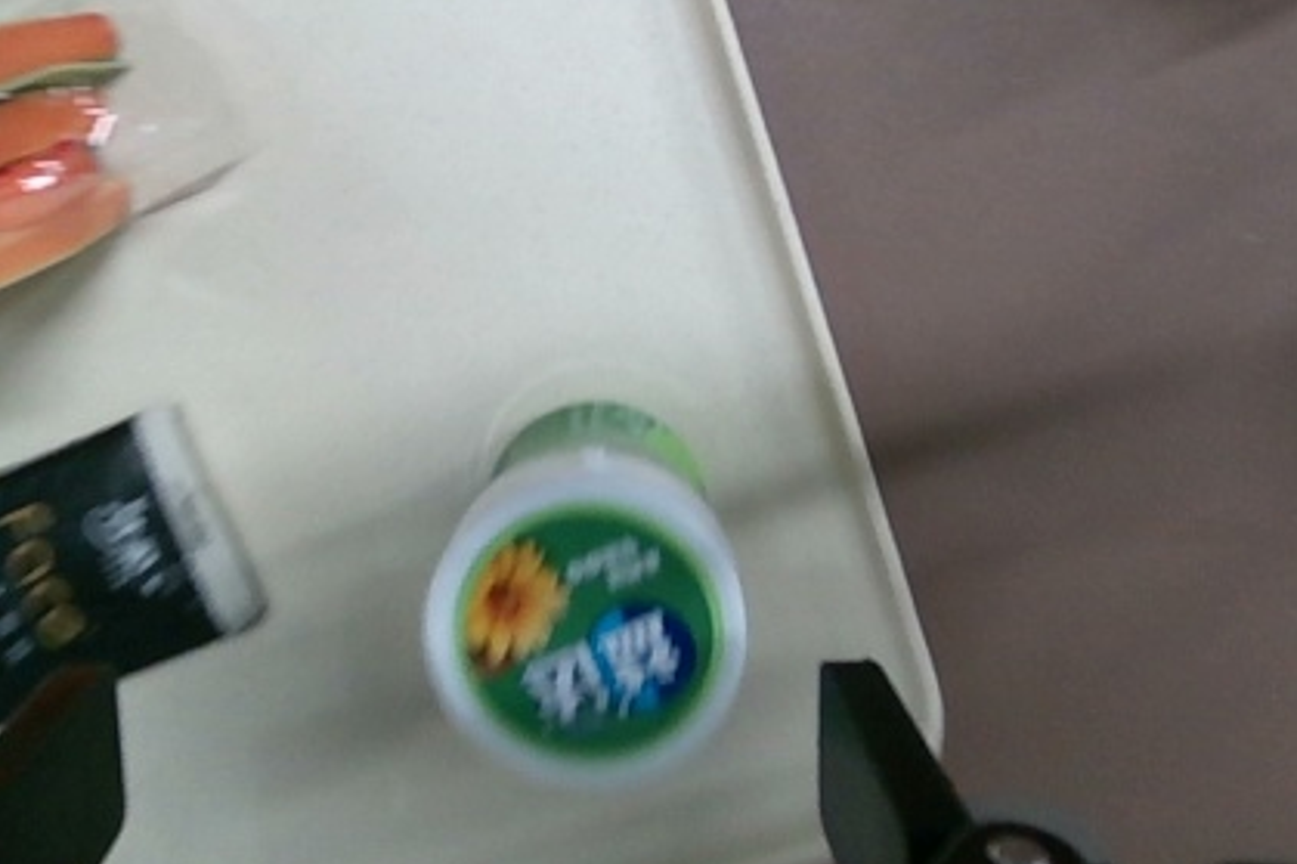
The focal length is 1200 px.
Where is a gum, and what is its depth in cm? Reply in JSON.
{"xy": [583, 620], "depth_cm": 19.5}
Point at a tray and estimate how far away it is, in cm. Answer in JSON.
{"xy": [419, 78], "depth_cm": 27.9}
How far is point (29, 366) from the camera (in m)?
0.289
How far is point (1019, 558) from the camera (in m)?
0.279
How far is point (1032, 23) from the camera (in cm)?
27.1
